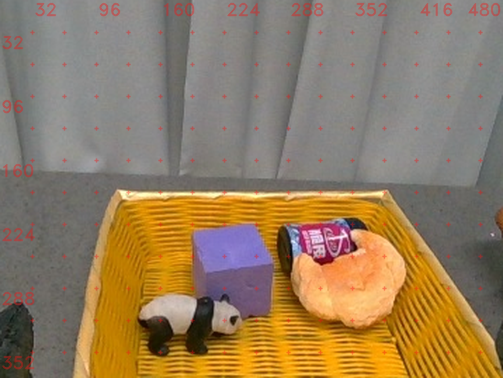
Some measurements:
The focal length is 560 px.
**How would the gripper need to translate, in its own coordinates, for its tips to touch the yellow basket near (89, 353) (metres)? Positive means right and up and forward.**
[-0.087, -0.190, 0.195]

